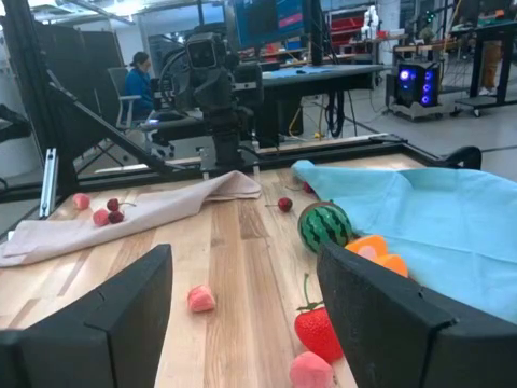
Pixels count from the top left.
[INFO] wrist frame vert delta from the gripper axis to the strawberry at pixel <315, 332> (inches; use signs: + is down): 5.6
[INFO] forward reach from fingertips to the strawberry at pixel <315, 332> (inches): 4.9
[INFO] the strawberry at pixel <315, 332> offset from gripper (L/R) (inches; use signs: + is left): -2.8
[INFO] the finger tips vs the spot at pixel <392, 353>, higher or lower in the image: higher
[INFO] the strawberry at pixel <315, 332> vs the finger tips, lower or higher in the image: lower
